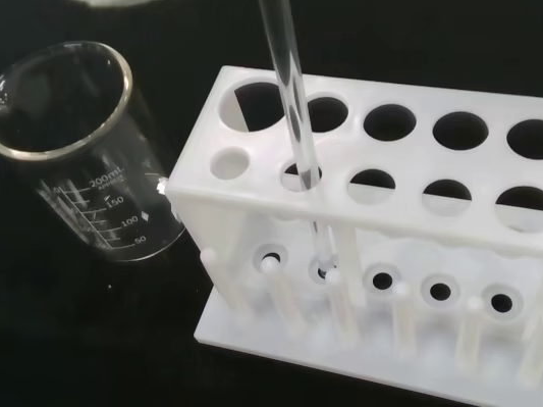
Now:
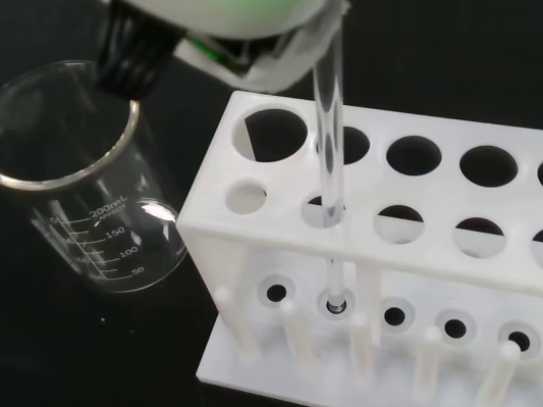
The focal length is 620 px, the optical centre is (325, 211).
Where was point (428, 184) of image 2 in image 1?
[401, 148]
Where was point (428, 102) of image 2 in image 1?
[422, 77]
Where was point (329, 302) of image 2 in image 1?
[320, 268]
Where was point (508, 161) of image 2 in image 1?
[480, 126]
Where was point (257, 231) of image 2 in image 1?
[238, 194]
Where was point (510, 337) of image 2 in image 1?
[493, 299]
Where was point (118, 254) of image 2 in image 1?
[120, 223]
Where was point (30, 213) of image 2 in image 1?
[36, 185]
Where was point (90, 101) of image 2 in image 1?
[90, 79]
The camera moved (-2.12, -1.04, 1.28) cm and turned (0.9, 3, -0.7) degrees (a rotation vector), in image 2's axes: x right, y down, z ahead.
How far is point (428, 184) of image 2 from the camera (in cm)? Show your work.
In image 1: (401, 148)
Lens distortion: small
Without the rotation = (401, 148) rotated by (-0.9, -3, 0.7) degrees = (369, 159)
Parallax in x = 369 - 428 = -59 px
Pixels from centre = 369 - 325 = 44 px
Depth = (focal length * move right - pixels from centre * move ahead) / parallax = (620 * (-2.12) - 44 * 1.28) / (-59) = (-1314.4 - 56.32) / (-59) = -1370.72 / (-59) = 23.2 cm
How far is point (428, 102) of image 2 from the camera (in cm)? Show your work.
In image 1: (422, 77)
Lens distortion: small
Without the rotation = (422, 77) rotated by (-0.9, -3, 0.7) degrees = (390, 89)
Parallax in x = 390 - 428 = -38 px
Pixels from centre = 390 - 325 = 65 px
Depth = (focal length * move right - pixels from centre * move ahead) / parallax = (620 * (-2.12) - 65 * 1.28) / (-38) = (-1314.4 - 83.2) / (-38) = -1397.6 / (-38) = 36.8 cm
